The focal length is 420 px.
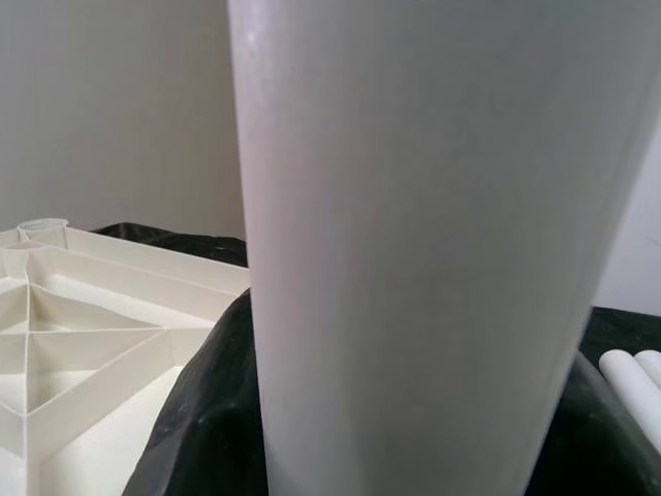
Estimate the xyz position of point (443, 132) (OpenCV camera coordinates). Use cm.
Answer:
(1.1, -1.1, 4.2)

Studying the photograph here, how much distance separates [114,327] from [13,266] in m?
0.152

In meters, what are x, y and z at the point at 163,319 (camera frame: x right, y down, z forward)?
(-0.125, 0.060, 0.312)

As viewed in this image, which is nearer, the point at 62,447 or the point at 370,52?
the point at 370,52

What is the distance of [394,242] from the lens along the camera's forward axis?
0.047 m

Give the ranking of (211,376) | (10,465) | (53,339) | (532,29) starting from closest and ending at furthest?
(532,29)
(211,376)
(10,465)
(53,339)

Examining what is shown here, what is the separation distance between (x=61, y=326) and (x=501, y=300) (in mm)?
350

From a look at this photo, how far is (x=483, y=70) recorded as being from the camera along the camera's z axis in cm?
4.0

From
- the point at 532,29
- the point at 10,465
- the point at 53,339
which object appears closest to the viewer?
the point at 532,29

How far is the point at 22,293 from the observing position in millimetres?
334

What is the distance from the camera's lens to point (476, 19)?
39 mm

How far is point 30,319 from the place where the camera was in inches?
11.96

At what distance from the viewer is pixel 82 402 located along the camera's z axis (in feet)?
0.763

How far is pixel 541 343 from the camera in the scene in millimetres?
55

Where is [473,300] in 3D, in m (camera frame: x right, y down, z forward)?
(0.017, 0.007, 0.049)

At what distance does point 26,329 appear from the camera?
292 mm

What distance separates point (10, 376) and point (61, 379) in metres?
0.028

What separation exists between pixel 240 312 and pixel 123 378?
228 mm

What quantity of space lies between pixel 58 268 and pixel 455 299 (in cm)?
41.7

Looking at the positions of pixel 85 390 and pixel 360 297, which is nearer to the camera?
pixel 360 297

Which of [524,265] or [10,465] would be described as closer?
[524,265]

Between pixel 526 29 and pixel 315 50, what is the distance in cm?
2.0

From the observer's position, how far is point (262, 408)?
0.059 meters
